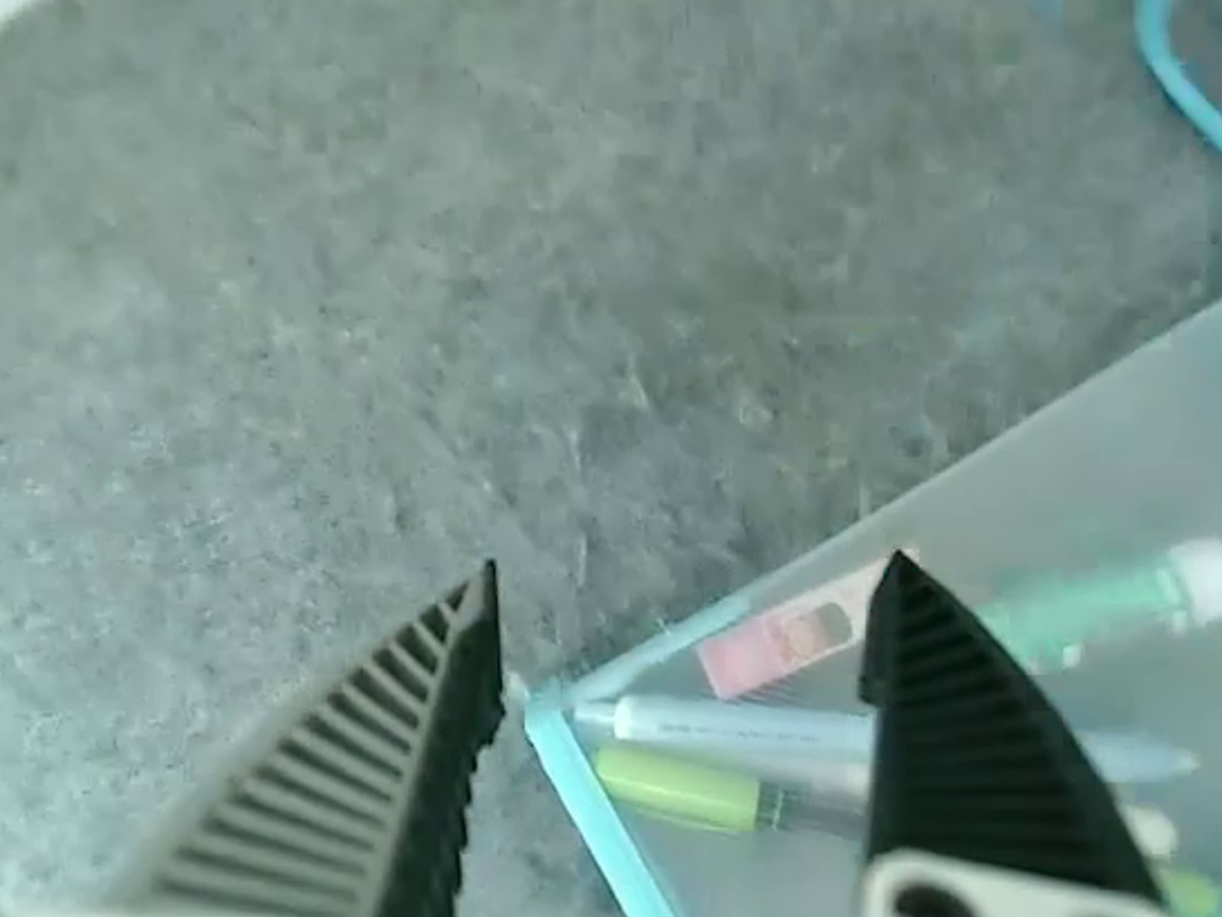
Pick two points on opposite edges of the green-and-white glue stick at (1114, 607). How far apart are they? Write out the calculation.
Physical size ~ 1.7 cm
Endpoints: (1103, 567), (1123, 636)
Size in pixels = sqrt((1123 - 1103)**2 + (636 - 567)**2) = 72 px
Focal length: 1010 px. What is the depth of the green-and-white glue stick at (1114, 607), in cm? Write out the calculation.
Distance from the camera = focal length * physical size / size in pixels = 1010 * 1.7 / 72 = 23.8 cm
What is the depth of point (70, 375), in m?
0.321
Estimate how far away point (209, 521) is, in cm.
30.7
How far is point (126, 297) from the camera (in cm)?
31.9
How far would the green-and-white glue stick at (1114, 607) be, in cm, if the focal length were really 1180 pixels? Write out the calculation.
Distance from the camera = focal length * physical size / size in pixels = 1180 * 1.7 / 72 = 27.9 cm
